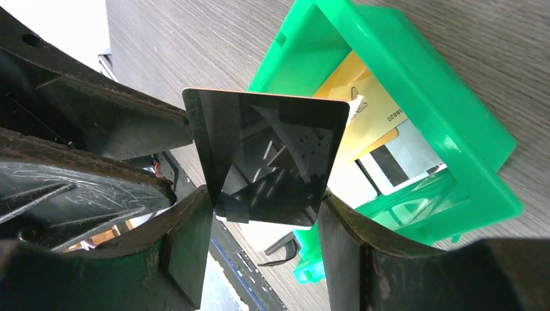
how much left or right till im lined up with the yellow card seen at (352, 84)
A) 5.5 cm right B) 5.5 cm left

A)

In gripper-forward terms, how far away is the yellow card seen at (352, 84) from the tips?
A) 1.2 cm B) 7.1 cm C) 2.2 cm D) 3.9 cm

B)

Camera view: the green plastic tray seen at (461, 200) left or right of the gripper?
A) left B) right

B)

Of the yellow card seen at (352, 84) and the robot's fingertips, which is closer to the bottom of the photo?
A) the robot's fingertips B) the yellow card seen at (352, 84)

A)

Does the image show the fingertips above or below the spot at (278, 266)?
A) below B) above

B)

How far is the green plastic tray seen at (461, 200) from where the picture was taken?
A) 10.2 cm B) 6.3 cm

A)

